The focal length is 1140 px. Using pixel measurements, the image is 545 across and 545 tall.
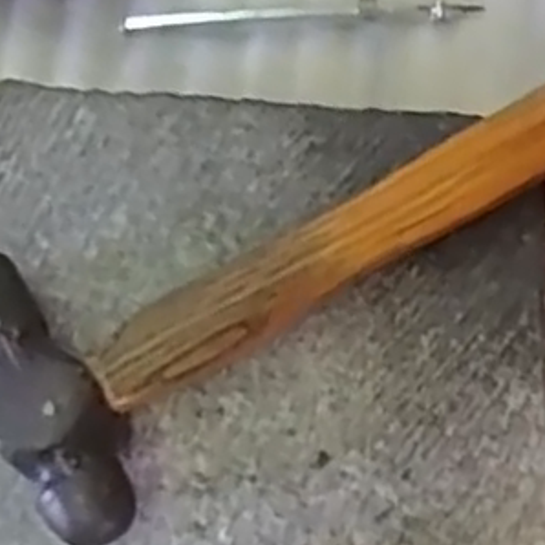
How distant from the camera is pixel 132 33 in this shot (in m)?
0.345

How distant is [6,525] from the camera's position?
245 millimetres

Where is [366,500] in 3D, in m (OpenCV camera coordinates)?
(0.020, 0.048, 0.245)

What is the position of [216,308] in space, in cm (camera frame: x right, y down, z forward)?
(-1.2, 0.7, 24.2)

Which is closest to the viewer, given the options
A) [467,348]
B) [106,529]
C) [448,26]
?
[106,529]

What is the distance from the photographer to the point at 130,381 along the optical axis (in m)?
0.237

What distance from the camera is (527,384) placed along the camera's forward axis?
253mm

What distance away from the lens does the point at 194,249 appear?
26.4cm

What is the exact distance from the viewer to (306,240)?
0.816 feet

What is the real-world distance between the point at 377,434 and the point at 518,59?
0.147 metres

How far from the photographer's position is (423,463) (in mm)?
248

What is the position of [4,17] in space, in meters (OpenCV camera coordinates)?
(-0.082, -0.078, 0.351)

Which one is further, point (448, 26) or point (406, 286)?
point (448, 26)

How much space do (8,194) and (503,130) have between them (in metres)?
0.116

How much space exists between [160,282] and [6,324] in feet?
0.123

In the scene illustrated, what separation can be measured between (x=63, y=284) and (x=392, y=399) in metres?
0.078

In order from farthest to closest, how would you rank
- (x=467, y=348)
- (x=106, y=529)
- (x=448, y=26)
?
(x=448, y=26), (x=467, y=348), (x=106, y=529)

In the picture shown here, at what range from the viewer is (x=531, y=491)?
24.5cm

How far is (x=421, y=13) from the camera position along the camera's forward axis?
0.345m

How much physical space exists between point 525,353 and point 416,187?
45 mm

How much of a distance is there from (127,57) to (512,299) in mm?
148
